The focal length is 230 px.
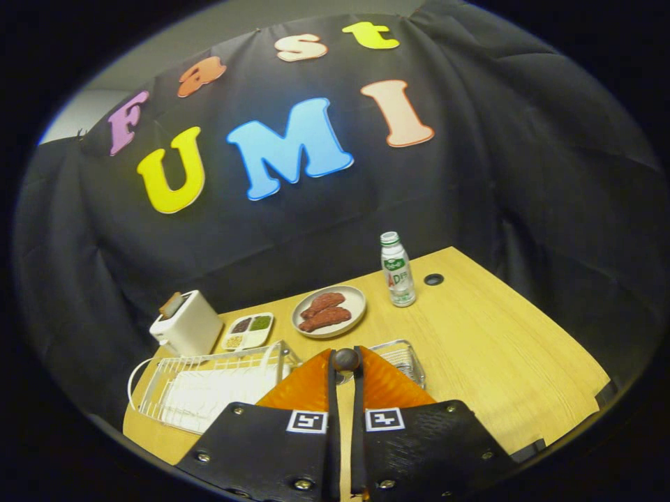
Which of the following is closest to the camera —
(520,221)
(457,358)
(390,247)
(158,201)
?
(457,358)

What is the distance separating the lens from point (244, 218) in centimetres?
69.1

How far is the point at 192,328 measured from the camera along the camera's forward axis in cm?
50.6

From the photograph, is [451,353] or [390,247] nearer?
[451,353]

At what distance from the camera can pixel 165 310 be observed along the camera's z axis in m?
0.483

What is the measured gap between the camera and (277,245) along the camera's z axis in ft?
2.378

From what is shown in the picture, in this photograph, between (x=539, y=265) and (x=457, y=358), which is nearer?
(x=457, y=358)

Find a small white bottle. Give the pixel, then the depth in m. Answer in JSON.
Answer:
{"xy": [397, 270], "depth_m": 0.460}

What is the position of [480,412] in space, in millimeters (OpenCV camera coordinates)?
(195, 252, 184)

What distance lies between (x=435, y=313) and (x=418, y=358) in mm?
133

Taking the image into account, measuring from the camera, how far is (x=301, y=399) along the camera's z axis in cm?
7.9

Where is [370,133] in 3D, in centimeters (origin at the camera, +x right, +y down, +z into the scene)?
(10.4, -42.5, 62.5)

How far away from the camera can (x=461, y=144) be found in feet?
2.031

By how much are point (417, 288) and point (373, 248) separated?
25.0cm

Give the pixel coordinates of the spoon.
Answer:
[345,359]

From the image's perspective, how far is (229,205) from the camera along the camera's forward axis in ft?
2.211

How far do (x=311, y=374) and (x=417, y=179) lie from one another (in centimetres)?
72.2

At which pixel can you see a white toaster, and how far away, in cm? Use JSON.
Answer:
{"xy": [187, 324], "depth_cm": 49.2}

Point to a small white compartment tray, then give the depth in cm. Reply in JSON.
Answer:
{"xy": [248, 331], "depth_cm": 57.4}

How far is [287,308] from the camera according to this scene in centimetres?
66.6

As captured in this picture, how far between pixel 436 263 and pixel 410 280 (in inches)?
7.72

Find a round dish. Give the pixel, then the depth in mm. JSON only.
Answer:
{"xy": [329, 311], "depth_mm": 548}
